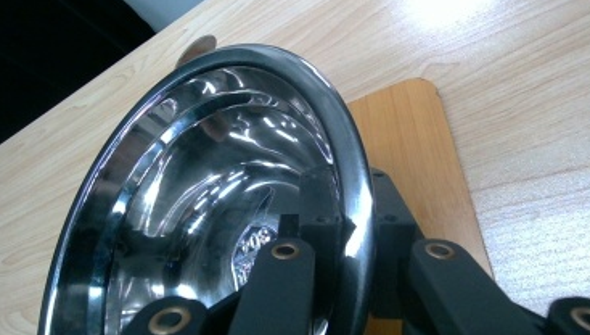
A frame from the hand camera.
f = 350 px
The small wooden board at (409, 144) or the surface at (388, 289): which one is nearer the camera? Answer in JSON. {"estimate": "surface at (388, 289)"}
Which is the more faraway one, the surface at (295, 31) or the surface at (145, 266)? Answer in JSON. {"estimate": "surface at (295, 31)"}
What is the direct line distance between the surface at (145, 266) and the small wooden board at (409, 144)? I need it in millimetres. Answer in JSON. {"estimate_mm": 137}
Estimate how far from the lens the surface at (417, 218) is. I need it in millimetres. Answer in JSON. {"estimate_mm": 135}
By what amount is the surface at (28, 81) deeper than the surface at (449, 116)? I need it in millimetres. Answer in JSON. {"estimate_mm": 1074}
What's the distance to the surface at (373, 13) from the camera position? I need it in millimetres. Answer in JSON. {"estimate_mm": 207}
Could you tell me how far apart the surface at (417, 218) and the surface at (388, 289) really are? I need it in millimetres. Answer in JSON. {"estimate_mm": 66}
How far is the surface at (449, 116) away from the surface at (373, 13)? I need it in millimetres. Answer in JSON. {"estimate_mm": 92}
